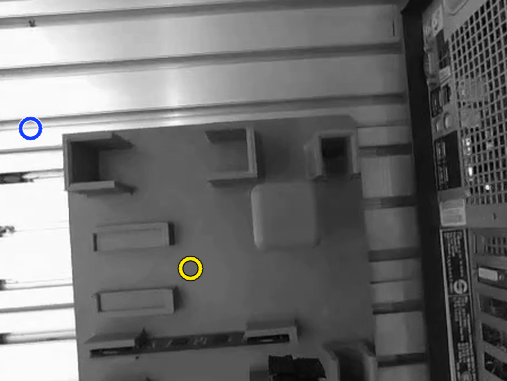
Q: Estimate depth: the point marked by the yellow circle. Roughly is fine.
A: around 0.33 m
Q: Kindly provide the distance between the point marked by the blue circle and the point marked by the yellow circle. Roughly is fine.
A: around 0.16 m
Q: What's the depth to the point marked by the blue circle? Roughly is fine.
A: around 0.34 m
